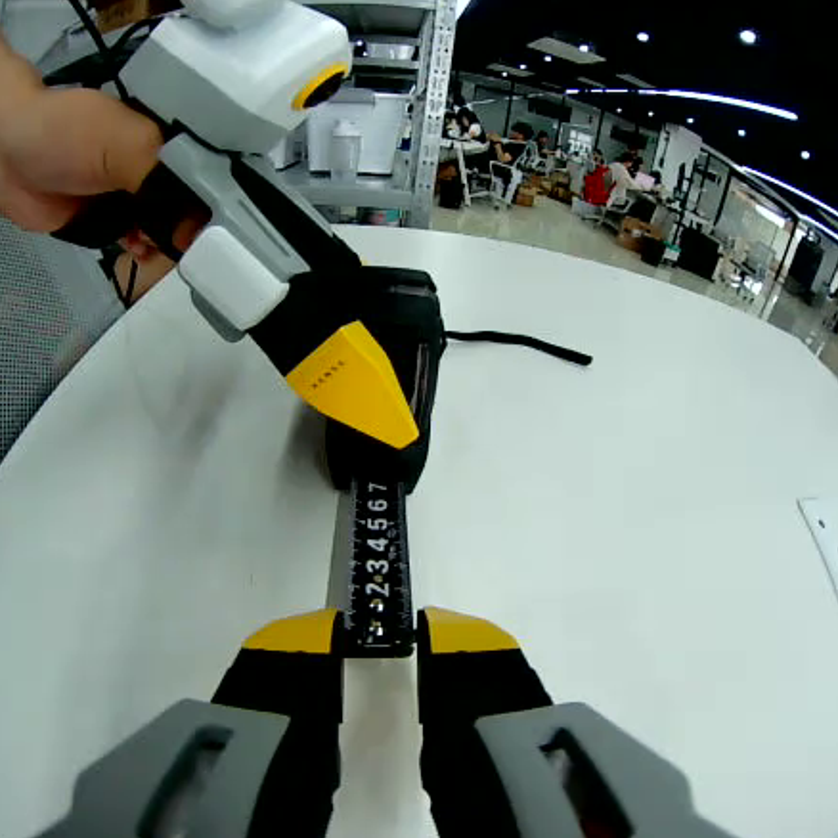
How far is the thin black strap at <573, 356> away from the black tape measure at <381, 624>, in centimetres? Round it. About 24 centimetres.
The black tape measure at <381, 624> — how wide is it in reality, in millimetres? roughly 20 millimetres
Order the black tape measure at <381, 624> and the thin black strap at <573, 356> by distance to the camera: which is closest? The black tape measure sits closer.
